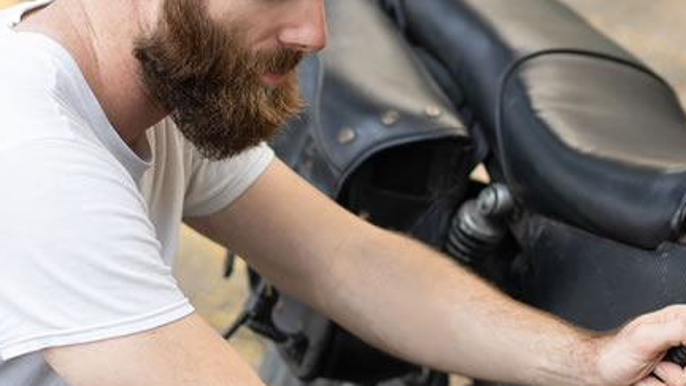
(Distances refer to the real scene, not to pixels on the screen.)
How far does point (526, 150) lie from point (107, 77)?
2.12ft

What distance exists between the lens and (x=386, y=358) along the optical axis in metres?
2.51

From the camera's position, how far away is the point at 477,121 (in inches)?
96.3

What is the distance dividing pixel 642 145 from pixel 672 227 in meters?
0.25

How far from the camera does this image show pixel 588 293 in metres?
2.09

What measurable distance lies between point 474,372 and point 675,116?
54 cm

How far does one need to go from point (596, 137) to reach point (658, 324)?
0.39 meters

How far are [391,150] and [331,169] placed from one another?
0.09 metres

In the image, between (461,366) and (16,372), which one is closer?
(16,372)

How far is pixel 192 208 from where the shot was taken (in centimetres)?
218

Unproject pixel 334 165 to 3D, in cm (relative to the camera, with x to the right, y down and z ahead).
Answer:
(-1, -4, 235)

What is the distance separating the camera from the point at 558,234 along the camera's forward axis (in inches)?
86.2

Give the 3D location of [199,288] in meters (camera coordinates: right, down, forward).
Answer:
(-0.33, 0.22, 3.73)

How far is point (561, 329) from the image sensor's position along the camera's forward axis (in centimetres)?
204

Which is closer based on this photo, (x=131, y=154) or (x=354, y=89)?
(x=131, y=154)

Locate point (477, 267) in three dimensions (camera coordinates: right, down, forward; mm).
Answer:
(195, 109, 2334)

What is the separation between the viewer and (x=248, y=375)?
1.72 meters

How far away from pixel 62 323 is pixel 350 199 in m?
0.83

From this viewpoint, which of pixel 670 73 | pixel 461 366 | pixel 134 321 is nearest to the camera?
pixel 134 321

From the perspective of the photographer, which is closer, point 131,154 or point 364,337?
point 131,154

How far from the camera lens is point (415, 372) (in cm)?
255

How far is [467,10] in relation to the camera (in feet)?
8.43

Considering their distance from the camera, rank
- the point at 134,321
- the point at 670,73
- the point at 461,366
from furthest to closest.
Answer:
the point at 670,73
the point at 461,366
the point at 134,321
